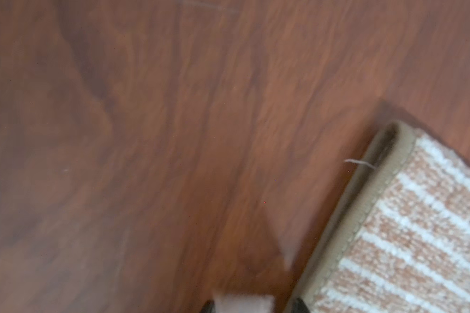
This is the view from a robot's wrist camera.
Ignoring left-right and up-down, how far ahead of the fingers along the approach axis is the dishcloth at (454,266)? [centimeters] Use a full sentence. The dishcloth at (454,266) lies ahead of the gripper tips, along the gripper axis, by 1.8 cm.
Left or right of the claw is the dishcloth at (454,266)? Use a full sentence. In the photo, the dishcloth at (454,266) is found to the right of the gripper.
